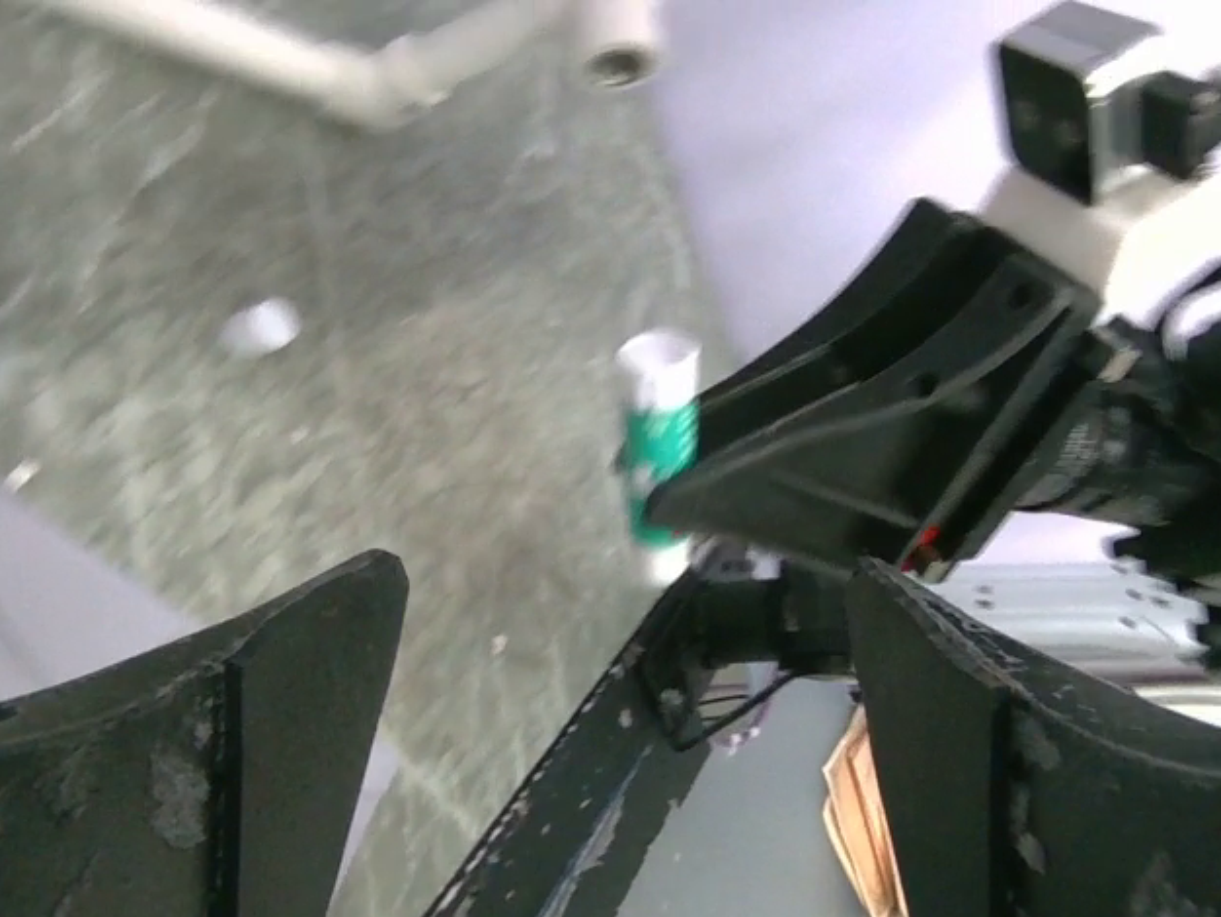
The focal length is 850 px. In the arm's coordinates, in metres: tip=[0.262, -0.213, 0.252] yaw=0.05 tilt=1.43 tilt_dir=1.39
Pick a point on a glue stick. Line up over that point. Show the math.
Glue stick: at (662, 352)
Spot straight below the gripper: (6, 681)
Offset right in the image ≈ 0.041 m
Offset up in the image ≈ 0.072 m
Image right, in the arm's axes = (cos(yaw), sin(yaw)) = (cos(0.05), sin(0.05)) = (0.999, 0.050)
Image up, in the arm's axes = (-sin(yaw), cos(yaw)) = (-0.050, 0.999)
Move = offset right · image right + offset up · image up = 0.041 · (0.999, 0.050) + 0.072 · (-0.050, 0.999) = (0.037, 0.074) m
New position = tip + move = (0.262, -0.213) + (0.037, 0.074) = (0.299, -0.139) m
Distance to move = √(0.037² + 0.074²) = 0.083 m
Lined up before moving (within 0.02 m)? 0.083 ≥ 0.02, so no
